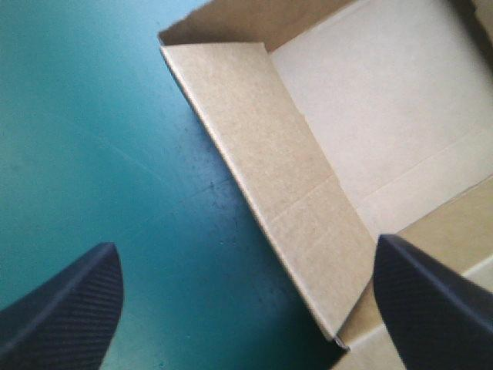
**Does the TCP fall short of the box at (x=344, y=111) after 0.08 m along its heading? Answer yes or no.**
Yes.

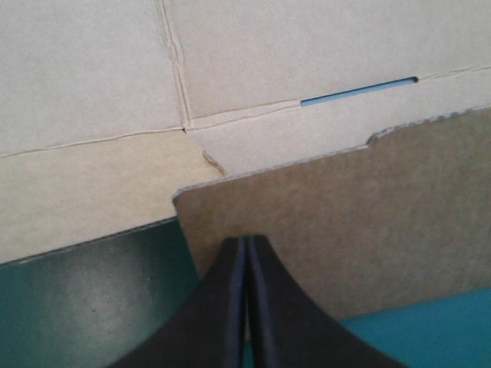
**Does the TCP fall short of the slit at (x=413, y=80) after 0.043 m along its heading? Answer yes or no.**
Yes.

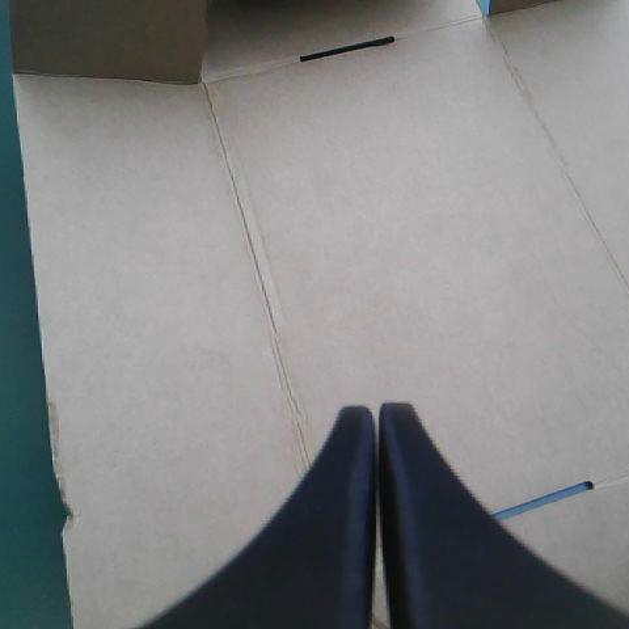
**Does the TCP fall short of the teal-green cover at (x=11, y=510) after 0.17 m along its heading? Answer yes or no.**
No.

